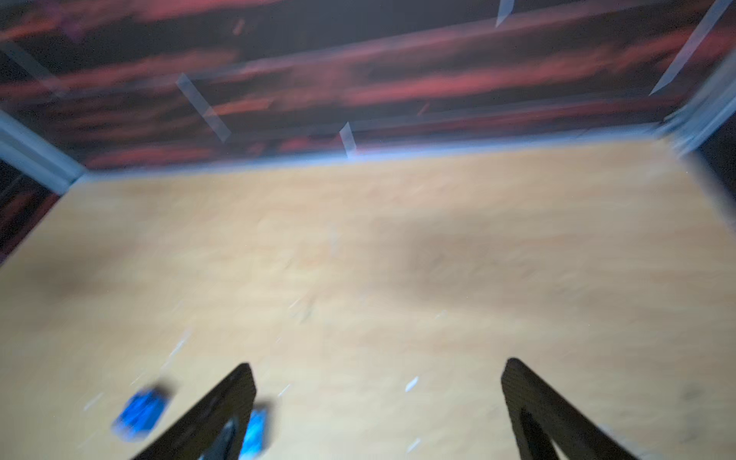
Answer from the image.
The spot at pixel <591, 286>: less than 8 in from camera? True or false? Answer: false
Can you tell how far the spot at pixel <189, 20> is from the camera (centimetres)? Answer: 32.4
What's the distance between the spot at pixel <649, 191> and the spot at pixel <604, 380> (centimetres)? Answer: 24.2
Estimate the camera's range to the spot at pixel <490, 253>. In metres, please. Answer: 0.322
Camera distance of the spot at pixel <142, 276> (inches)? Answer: 15.6
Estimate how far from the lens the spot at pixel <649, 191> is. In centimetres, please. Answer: 33.0
